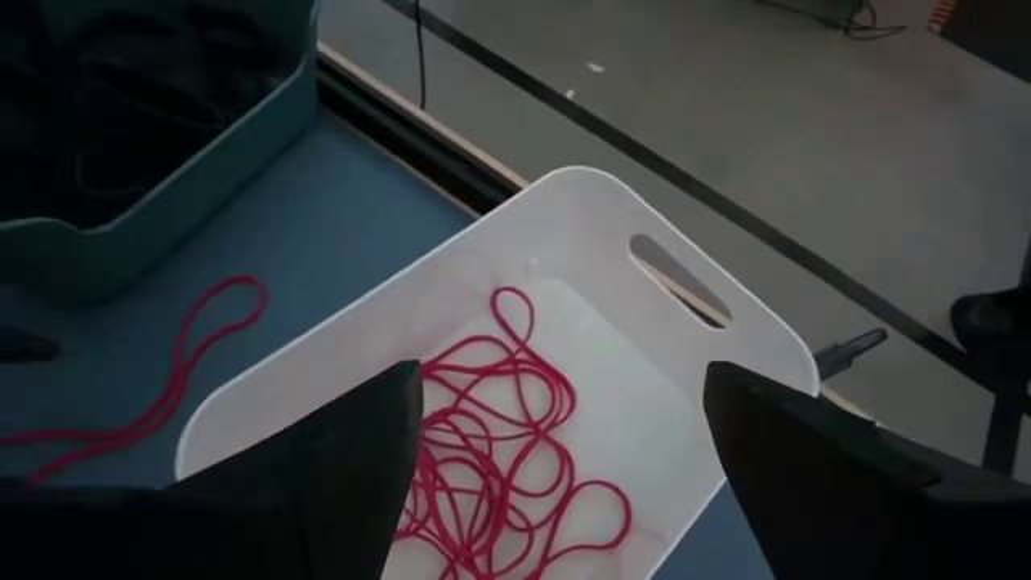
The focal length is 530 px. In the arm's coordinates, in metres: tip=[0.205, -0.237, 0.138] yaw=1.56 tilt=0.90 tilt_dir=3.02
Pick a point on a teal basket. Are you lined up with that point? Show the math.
Teal basket: pixel (131, 145)
Where the gripper would land if lowered vertically: (501, 496)
Gap right in the image ≈ -0.173 m
Gap up in the image ≈ 0.132 m
Image right, in the arm's axes = (cos(yaw), sin(yaw)) = (cos(1.56), sin(1.56)) = (0.011, 1.000)
Image up, in the arm's axes = (-sin(yaw), cos(yaw)) = (-1.000, 0.011)
Move = gap right × image right + gap up × image up = -0.173 × (0.011, 1.000) + 0.132 × (-1.000, 0.011) = (-0.134, -0.172) m
Target = tip + move = (0.205, -0.237) + (-0.134, -0.172) = (0.071, -0.409) m
Distance to move = √((-0.134)² + (-0.172)²) = 0.218 m
Lined up (within 0.02 m)? 0.218 ≥ 0.02, so no
